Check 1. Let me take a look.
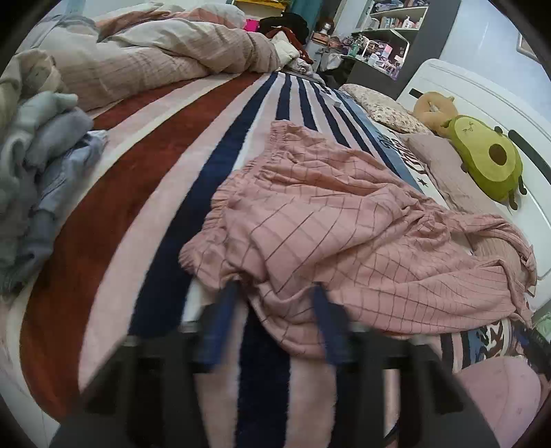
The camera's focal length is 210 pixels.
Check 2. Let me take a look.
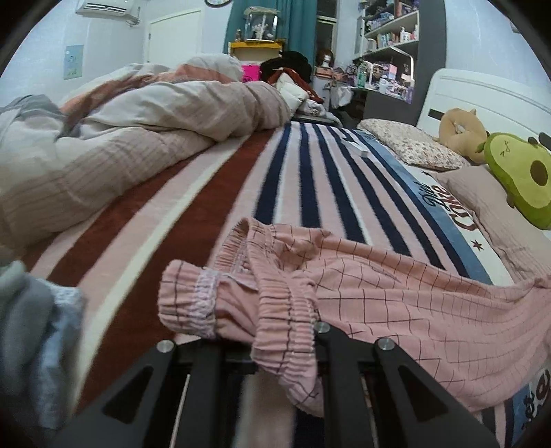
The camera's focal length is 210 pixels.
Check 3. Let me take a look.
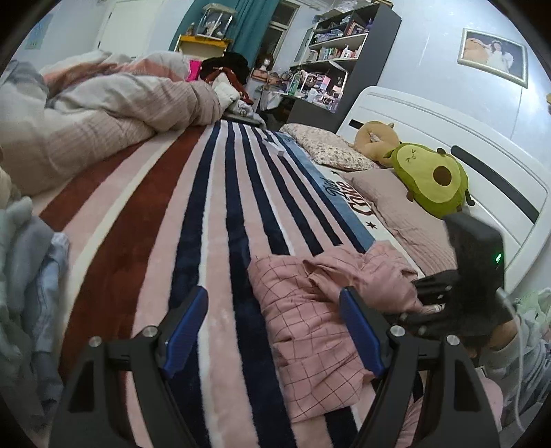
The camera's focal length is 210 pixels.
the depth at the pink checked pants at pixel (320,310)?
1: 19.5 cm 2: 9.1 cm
1
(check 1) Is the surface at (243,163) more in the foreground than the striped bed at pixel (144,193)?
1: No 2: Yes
1
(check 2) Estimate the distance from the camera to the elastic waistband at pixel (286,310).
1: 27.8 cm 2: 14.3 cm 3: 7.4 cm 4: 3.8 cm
3
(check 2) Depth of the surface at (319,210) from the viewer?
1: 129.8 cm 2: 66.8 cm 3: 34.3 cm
3
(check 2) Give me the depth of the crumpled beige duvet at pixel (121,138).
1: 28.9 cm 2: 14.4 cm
1
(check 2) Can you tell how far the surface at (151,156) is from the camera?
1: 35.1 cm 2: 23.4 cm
1
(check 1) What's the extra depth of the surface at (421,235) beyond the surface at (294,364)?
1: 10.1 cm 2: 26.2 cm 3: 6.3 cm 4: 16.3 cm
1
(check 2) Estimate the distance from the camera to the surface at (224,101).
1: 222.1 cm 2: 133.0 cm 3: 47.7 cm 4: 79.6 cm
3
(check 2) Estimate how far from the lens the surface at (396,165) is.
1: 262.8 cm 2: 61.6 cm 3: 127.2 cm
2
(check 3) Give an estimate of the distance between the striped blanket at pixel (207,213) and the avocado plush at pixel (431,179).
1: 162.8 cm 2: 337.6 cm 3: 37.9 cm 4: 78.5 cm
4
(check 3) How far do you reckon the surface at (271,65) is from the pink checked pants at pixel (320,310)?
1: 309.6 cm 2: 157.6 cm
1
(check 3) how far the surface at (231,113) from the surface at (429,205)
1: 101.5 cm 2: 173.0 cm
2
